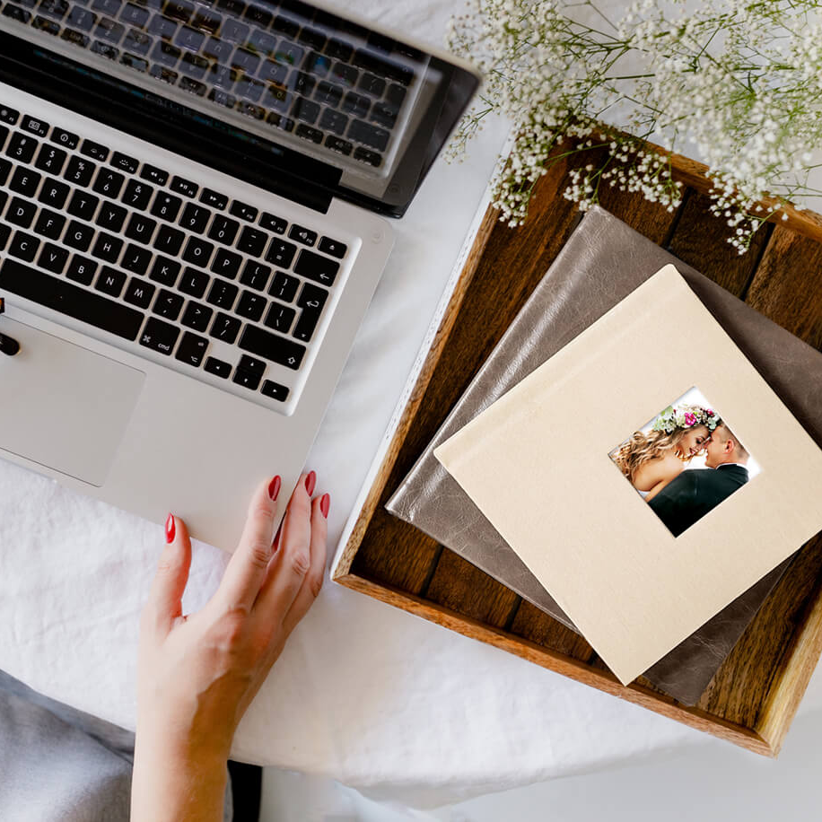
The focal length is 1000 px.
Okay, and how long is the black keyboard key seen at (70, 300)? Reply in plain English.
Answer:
I'd guess 9.3 centimeters.
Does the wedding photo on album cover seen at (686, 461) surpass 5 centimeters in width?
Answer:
Yes
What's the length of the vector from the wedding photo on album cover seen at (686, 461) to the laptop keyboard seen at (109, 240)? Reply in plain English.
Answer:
Straight line: 37.0 centimeters.
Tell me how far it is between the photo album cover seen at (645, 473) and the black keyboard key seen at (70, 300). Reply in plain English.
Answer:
It comes to 36.3 centimeters.
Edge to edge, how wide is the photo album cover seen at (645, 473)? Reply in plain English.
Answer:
Just about 19.6 centimeters.
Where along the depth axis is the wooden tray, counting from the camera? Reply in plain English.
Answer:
It's about 60.0 centimeters away.
